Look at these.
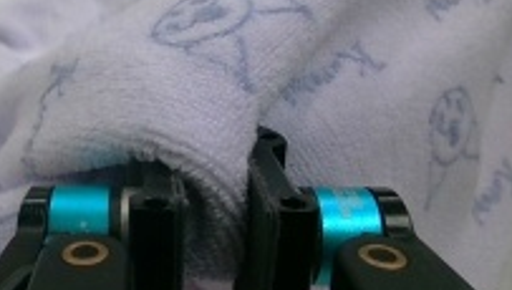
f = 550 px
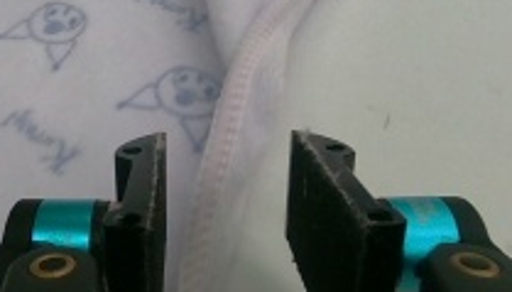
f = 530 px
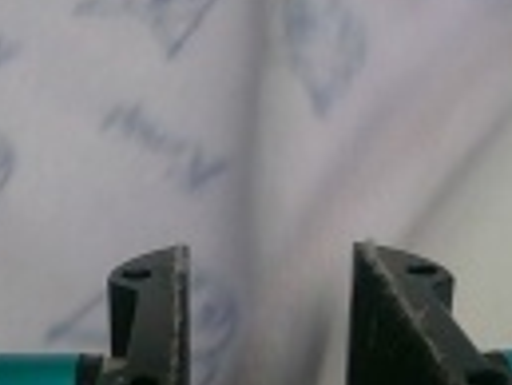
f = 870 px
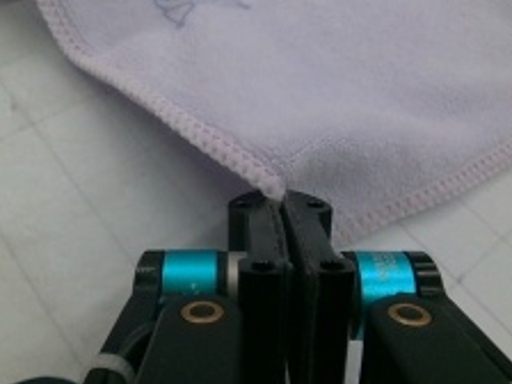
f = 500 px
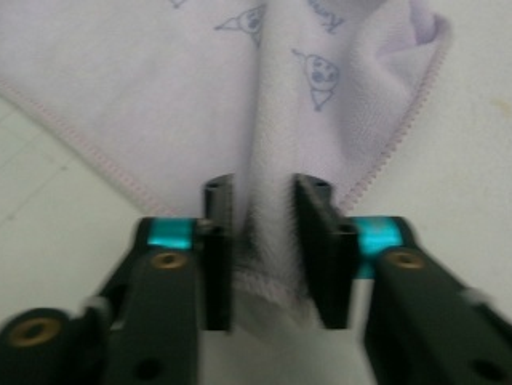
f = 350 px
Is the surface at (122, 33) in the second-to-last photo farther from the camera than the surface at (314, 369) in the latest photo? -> yes
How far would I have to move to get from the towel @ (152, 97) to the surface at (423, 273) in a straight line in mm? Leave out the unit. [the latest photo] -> 109
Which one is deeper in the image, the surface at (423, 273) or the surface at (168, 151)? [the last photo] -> surface at (168, 151)
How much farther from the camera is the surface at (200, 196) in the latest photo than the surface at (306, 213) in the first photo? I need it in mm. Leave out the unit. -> 30
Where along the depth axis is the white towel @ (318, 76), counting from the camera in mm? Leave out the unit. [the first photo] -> 122
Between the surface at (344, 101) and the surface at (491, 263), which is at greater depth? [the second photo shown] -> surface at (344, 101)
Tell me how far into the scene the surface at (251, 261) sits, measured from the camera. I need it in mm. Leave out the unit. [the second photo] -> 109
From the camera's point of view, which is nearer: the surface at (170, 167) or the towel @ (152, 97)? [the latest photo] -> surface at (170, 167)
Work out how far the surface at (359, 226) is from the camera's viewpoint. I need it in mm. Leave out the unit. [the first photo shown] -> 82
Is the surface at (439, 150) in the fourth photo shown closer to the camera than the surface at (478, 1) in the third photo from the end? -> yes
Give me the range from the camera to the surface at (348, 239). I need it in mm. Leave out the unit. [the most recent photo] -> 75
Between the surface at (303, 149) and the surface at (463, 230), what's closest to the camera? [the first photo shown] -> surface at (303, 149)
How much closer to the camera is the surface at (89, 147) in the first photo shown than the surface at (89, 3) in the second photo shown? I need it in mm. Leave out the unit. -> 78
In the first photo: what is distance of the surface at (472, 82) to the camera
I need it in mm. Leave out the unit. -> 153
